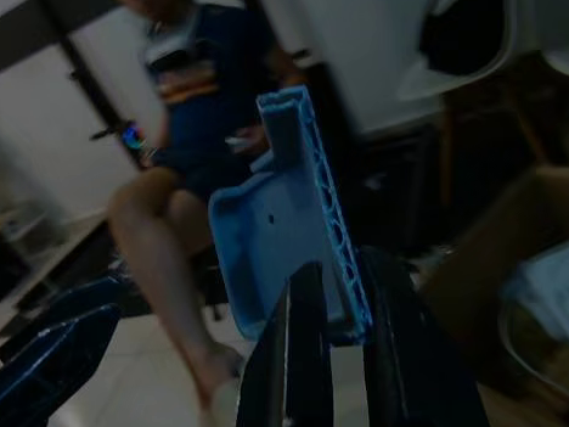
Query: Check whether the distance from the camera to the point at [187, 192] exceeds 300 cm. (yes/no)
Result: no
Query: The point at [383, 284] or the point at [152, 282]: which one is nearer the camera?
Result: point at [383, 284]
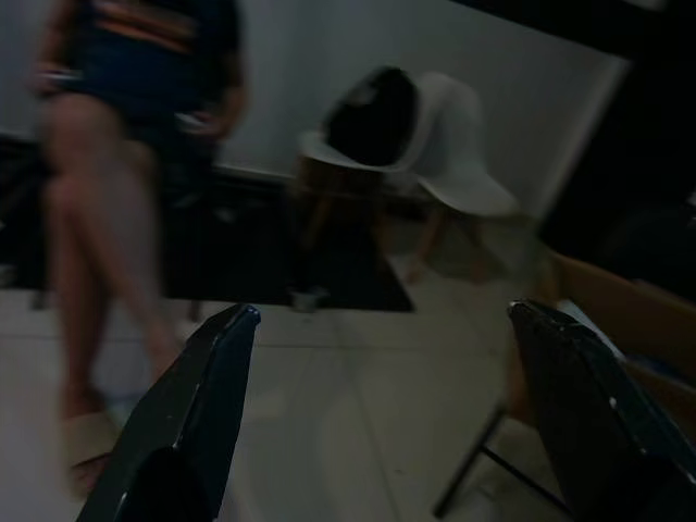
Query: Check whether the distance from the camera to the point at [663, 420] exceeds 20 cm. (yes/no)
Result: no
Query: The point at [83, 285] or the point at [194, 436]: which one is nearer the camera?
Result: point at [194, 436]
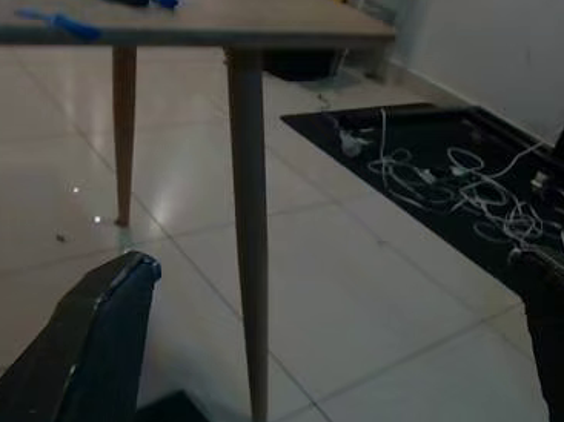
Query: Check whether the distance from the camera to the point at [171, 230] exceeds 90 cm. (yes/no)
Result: yes
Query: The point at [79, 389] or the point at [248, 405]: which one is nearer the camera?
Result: point at [79, 389]
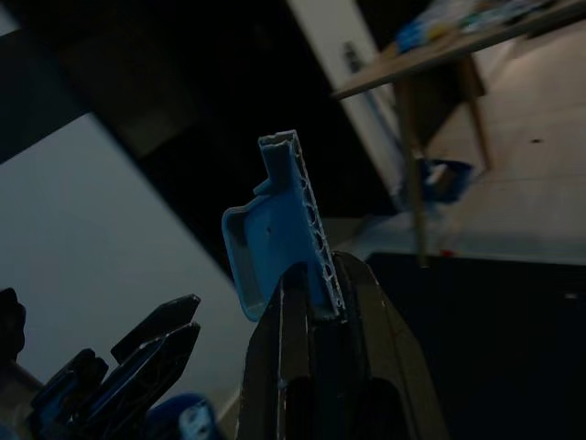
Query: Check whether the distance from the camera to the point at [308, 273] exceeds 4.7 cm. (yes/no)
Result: yes
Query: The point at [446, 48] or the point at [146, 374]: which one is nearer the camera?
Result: point at [146, 374]
